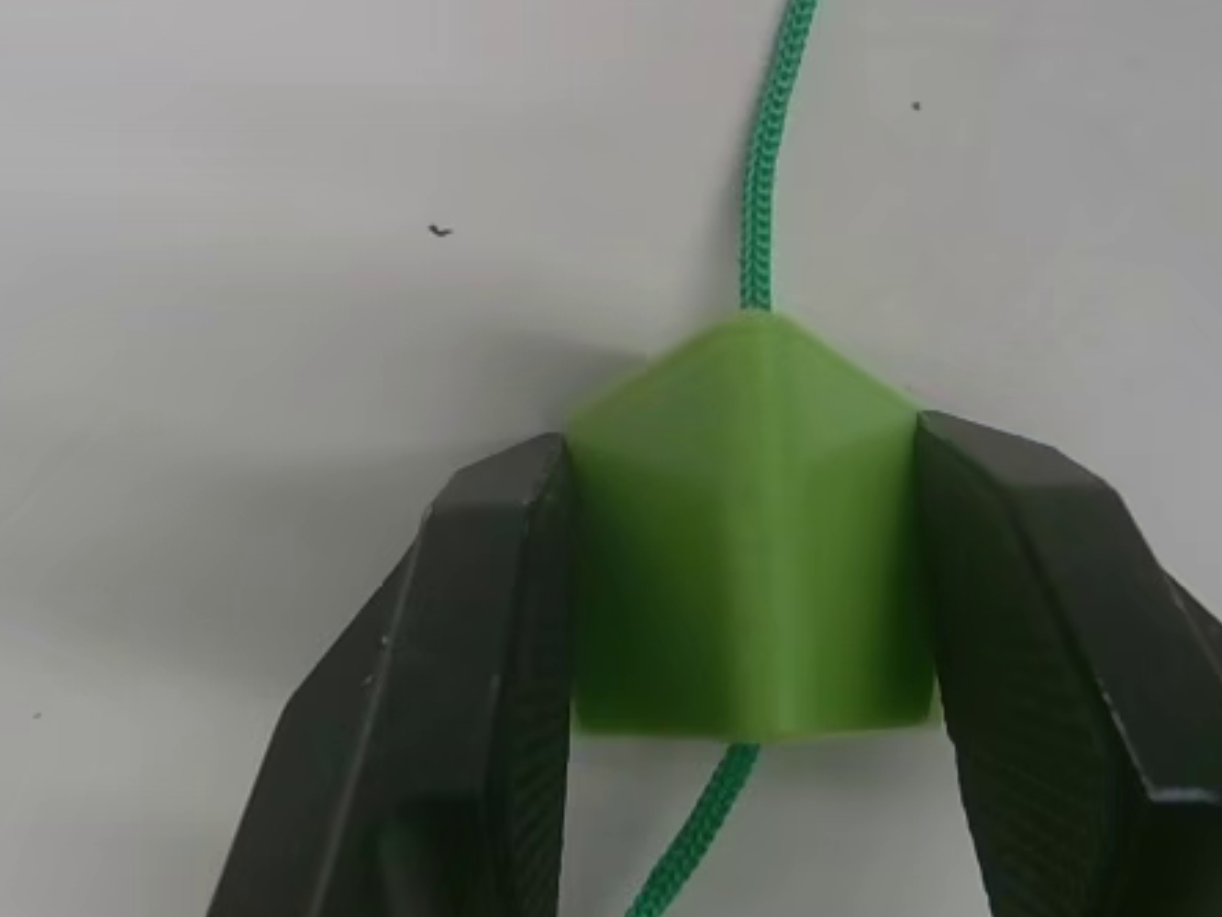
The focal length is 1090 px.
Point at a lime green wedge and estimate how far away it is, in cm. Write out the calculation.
Location: (749, 535)
Endpoints: (745, 312), (757, 741)
Size in pixels = √((757 − 745)² + (741 − 312)²) = 429 px
Physical size ≈ 3.4 cm
Depth = focal length × physical size ÷ size in pixels = 1090 × 3.4 ÷ 429 = 8.6 cm
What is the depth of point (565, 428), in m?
0.106
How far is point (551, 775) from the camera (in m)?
0.077
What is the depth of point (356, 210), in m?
0.111
